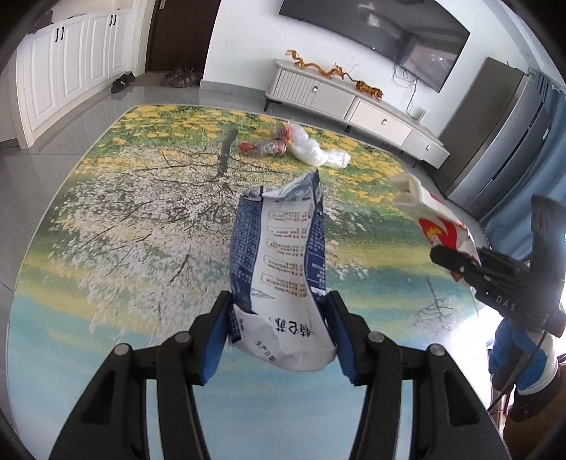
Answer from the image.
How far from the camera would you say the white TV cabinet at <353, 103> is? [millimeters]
About 1364mm.
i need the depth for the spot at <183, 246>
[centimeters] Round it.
About 17cm.
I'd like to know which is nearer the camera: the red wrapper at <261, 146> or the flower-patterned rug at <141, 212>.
The flower-patterned rug.
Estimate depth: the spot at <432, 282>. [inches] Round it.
About 9in.
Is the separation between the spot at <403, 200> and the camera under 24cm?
Yes.
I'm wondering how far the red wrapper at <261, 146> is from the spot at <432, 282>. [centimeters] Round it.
About 29cm.
